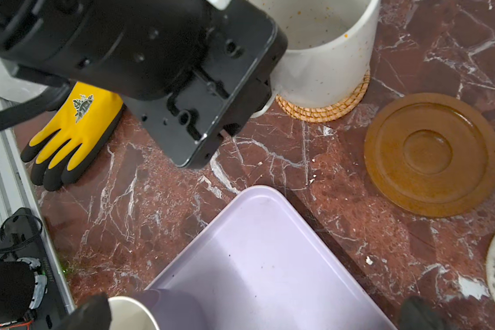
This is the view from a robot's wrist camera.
### Say whether the arm needs to shift left or right to align with the brown coaster at x=433, y=150.
Right

### Say whether the arm needs to shift left or right to align with the lavender tray at x=279, y=297.
Right

### Along the line the hand is pointing, how far ahead of the fingertips does the lavender tray at x=279, y=297 lie? Measure in inches.
About 5 in

